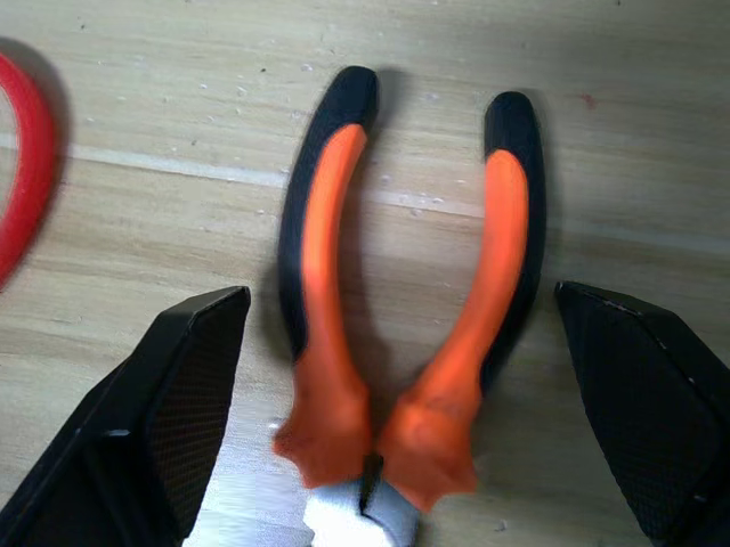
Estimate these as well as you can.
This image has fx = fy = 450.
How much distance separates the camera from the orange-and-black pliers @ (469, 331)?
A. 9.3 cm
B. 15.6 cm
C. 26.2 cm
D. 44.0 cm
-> A
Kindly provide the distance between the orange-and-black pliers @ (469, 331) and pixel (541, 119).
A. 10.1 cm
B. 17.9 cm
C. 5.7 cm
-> C
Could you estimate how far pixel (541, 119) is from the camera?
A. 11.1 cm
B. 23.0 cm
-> A
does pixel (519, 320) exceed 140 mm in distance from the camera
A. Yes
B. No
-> B
